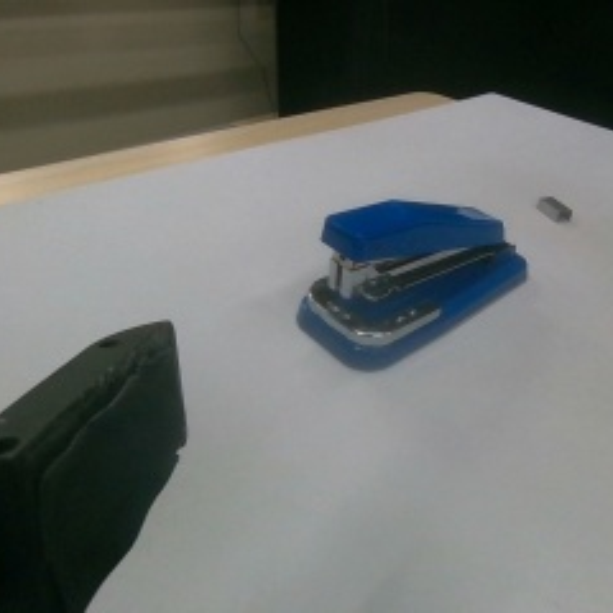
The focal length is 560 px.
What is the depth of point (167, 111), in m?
1.57
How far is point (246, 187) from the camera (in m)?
0.39
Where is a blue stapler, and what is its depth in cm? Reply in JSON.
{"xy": [425, 261], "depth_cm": 27.7}
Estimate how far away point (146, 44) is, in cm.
144.5
